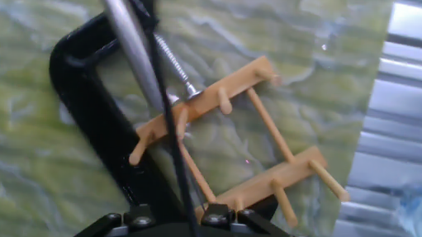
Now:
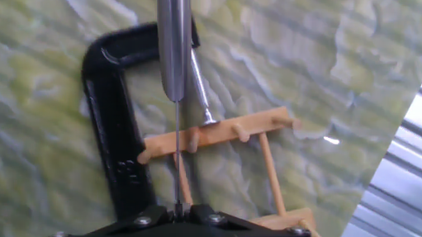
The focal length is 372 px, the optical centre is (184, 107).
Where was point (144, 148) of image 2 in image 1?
[139, 138]
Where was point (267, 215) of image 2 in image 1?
[274, 166]
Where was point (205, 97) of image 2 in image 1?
[182, 72]
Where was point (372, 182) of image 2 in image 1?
[370, 106]
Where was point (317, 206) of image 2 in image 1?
[321, 145]
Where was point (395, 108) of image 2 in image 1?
[377, 24]
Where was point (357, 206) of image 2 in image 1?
[361, 134]
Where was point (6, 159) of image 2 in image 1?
[8, 185]
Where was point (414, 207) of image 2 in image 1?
[418, 119]
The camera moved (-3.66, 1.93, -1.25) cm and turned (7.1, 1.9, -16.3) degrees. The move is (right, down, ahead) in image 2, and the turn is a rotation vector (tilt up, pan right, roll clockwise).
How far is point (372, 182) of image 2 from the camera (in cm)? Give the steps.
In image 1: (370, 106)
Lens distortion: small
Without the rotation = (370, 106) rotated by (-7.1, -1.9, 16.3) degrees = (344, 202)
Shift in x = 344 − 372 = -28 px
Pixels from centre = 344 − 184 = 160 px
Depth = (focal length × move right − pixels from centre × move ahead) ÷ shift = (372 × (-3.66) − 160 × (-1.25)) ÷ (-28) = (-1361.52 − (-200)) ÷ (-28) = -1161.52 ÷ (-28) = 41.5 cm
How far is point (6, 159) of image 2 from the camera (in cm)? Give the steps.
In image 1: (8, 185)
Lens distortion: small
Without the rotation = (8, 185) rotated by (-7.1, -1.9, 16.3) degrees = (-34, 178)
Shift in x = -34 − 6 = -40 px
Pixels from centre = -34 − 184 = -218 px
Depth = (focal length × move right − pixels from centre × move ahead) ÷ shift = (372 × (-3.66) − (-218) × (-1.25)) ÷ (-40) = (-1361.52 − 272.5) ÷ (-40) = -1634.02 ÷ (-40) = 40.9 cm
